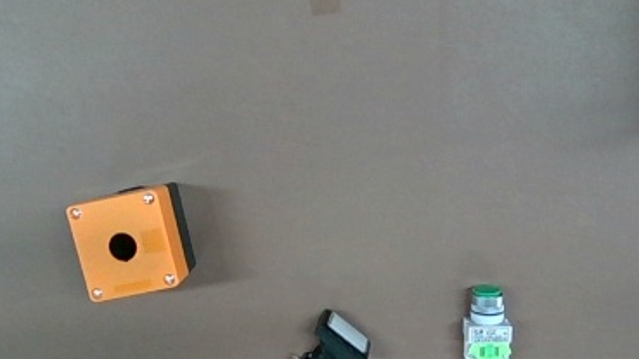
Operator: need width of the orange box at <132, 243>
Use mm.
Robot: 84 mm.
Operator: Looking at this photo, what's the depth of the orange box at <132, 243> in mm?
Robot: 524 mm.
